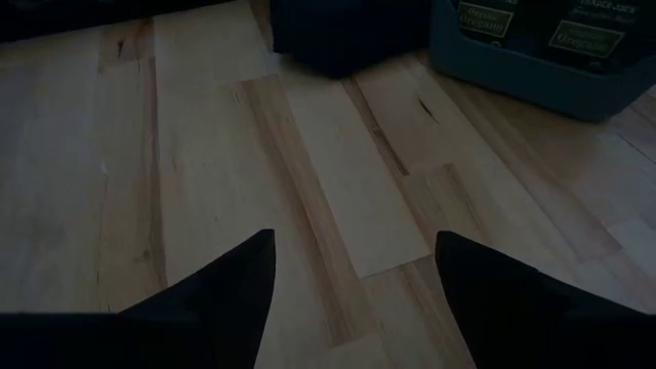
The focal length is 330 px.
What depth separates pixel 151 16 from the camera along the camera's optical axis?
0.33m

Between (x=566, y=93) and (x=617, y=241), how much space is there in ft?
0.33

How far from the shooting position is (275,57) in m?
0.28

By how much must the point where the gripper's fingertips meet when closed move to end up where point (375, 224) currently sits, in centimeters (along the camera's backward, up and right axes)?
(-7.9, -0.3, 1.4)

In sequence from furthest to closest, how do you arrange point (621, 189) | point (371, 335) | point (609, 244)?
point (621, 189)
point (609, 244)
point (371, 335)

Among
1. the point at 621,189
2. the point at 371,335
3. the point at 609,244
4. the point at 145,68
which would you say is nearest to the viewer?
the point at 371,335

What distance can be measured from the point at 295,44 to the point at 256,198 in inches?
5.18

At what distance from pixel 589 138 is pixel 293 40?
0.728ft

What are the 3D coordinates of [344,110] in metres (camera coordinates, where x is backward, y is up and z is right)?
(-0.243, 0.055, 0.010)

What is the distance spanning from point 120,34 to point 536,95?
35.8 centimetres

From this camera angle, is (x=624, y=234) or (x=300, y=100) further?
(x=300, y=100)

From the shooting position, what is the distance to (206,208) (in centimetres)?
19.7

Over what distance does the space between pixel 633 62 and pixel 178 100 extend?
302mm

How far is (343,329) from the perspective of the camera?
15.7 cm

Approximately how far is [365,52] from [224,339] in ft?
0.81

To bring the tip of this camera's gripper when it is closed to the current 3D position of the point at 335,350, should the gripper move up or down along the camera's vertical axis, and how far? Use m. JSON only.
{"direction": "down", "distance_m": 0.056}

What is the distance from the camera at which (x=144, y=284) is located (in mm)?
171

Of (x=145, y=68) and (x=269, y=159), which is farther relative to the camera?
(x=145, y=68)

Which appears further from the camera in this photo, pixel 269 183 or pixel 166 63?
pixel 166 63

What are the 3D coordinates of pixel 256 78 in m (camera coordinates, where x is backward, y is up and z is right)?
(-0.267, 0.086, -0.060)

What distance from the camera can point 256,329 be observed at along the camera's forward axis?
0.09 metres

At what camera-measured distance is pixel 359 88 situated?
25.7 centimetres

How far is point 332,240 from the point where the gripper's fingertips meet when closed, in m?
0.08

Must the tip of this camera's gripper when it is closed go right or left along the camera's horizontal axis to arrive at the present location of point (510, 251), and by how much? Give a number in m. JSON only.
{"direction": "right", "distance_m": 0.086}

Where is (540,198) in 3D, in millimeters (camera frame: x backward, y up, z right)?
(-196, -7, 124)

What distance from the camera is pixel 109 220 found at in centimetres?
19.3

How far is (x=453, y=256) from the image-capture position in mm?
94
